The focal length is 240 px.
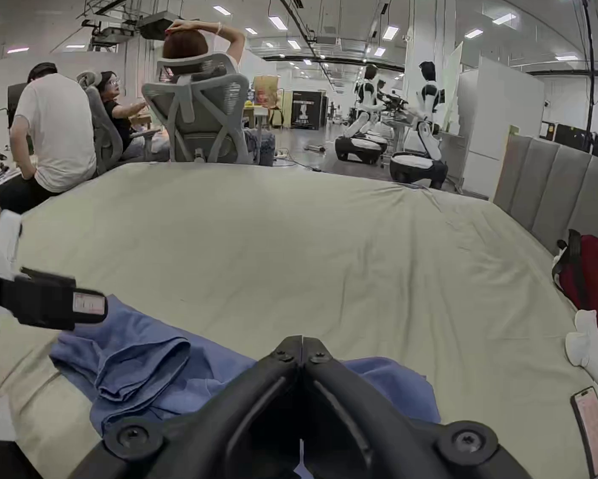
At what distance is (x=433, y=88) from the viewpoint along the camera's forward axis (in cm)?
202.9

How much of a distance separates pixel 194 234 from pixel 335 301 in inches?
13.59

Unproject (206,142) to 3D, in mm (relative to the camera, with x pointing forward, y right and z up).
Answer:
(1097, -468, 486)

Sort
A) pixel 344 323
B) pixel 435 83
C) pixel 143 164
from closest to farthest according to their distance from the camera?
pixel 344 323 → pixel 143 164 → pixel 435 83

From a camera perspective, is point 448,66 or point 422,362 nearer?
point 422,362

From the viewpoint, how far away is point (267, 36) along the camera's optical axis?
5739 millimetres

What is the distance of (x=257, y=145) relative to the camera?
1446 millimetres

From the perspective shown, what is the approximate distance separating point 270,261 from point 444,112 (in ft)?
11.117

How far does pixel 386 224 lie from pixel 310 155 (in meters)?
3.435

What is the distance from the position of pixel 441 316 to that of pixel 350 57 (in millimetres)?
8119

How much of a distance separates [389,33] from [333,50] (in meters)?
1.923

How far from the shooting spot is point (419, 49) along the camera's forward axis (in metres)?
3.865

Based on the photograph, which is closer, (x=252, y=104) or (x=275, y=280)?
(x=275, y=280)

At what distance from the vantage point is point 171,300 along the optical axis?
334 millimetres

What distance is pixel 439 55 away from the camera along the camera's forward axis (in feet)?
12.268

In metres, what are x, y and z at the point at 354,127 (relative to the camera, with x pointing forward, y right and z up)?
(3.348, 0.835, 1.704)

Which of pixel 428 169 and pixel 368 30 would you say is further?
pixel 368 30

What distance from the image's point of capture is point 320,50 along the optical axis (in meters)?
6.004

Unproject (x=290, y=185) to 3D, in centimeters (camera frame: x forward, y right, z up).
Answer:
(84.1, -3.0, 19.0)

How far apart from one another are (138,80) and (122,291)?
8025 mm

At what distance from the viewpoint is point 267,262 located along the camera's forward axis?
0.440 meters

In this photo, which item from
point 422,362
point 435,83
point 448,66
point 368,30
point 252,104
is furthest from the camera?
point 368,30

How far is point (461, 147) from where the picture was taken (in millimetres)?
2498
